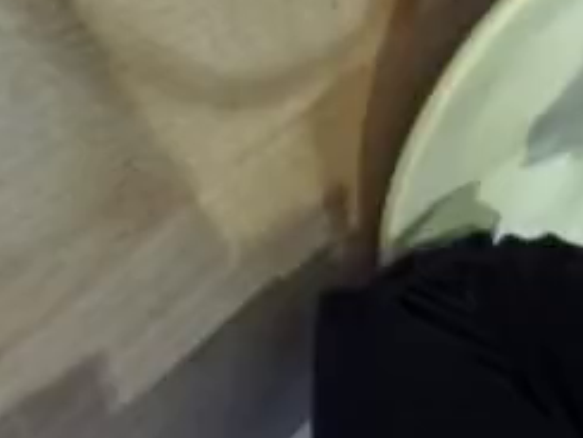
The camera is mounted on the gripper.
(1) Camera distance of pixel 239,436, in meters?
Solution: 0.162 meters
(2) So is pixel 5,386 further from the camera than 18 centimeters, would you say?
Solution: nope
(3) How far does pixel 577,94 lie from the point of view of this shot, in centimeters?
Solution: 18.6 centimeters
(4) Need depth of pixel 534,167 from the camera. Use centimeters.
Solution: 19.2 centimeters
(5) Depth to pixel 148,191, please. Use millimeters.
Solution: 123 millimeters
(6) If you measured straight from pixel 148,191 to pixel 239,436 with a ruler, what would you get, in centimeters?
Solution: 6.0 centimeters
